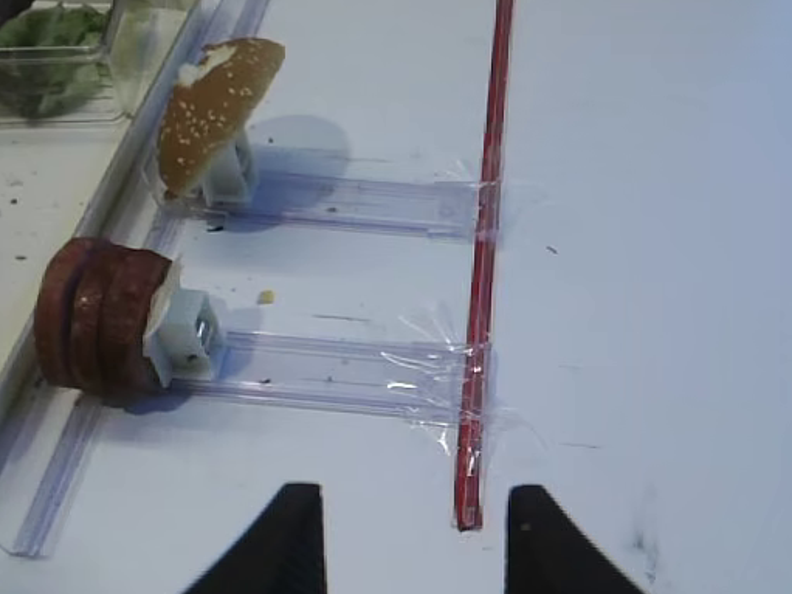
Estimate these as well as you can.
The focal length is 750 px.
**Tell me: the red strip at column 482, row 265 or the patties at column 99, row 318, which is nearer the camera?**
The nearer one is the patties.

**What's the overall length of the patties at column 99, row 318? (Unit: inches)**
close to 2.5in

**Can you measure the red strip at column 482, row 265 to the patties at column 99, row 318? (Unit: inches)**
approx 7.1in

